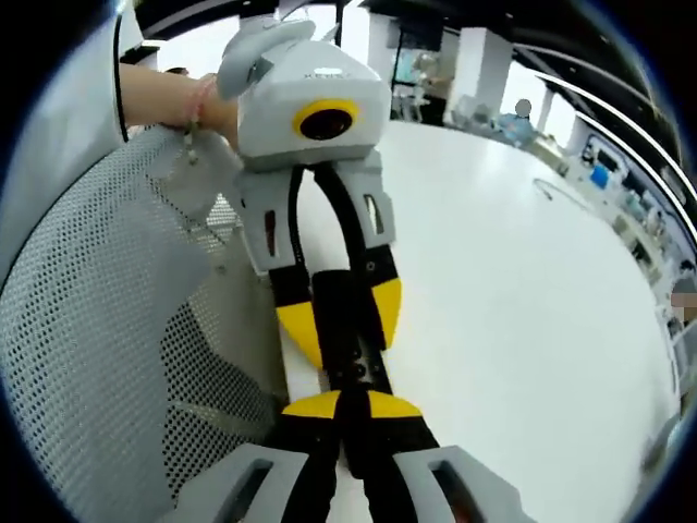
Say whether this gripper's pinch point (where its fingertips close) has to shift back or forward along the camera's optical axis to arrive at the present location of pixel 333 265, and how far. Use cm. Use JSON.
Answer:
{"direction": "forward", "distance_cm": 8.0}

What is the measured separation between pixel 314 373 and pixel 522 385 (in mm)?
171

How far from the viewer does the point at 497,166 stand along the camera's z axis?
465 mm

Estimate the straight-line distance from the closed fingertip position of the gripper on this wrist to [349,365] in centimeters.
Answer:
1.3

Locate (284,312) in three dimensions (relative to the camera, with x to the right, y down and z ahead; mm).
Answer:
(-36, 18, 125)

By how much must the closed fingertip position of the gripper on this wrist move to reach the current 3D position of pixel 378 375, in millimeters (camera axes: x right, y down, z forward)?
(6, 2, 3)

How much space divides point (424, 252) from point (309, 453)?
0.210m

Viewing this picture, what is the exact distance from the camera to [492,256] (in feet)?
0.762

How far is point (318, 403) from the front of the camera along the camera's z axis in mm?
89

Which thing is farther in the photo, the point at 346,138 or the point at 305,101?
the point at 346,138

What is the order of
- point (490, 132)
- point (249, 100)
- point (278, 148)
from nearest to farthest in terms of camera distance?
1. point (249, 100)
2. point (278, 148)
3. point (490, 132)

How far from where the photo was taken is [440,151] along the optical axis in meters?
0.451

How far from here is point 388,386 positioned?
0.420 feet

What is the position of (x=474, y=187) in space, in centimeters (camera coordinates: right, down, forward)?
(22.1, -16.6, 34.4)

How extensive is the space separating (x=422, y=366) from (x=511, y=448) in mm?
107

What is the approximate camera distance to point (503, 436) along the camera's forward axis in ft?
0.377

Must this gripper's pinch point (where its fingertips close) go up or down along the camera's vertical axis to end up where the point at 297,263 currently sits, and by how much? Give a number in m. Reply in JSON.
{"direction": "up", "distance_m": 0.065}

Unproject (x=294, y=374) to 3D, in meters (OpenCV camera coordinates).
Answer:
(-0.037, 0.062, 0.142)

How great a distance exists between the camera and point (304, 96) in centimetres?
6.7

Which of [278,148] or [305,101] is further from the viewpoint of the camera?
[278,148]

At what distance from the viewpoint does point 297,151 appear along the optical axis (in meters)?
0.105

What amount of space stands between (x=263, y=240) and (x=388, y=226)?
0.074 m

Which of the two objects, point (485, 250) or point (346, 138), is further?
point (485, 250)

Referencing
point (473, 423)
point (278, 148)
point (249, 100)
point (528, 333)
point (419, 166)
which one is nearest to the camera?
point (249, 100)

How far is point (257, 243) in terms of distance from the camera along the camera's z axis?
11.9 cm

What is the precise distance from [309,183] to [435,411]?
0.304m

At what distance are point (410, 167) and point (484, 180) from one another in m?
0.163
